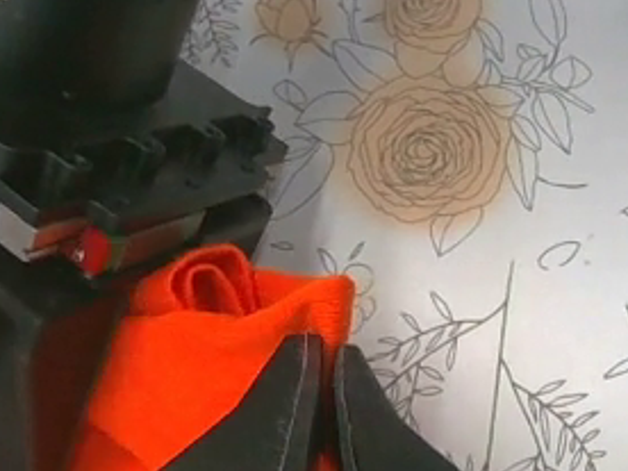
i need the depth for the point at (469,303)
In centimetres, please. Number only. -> 21.7
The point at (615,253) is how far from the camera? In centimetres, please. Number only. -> 21.2
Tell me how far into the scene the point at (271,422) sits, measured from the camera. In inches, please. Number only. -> 4.1
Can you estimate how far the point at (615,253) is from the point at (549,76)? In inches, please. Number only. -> 1.9
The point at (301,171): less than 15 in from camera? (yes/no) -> Yes
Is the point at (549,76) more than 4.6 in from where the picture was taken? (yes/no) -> Yes
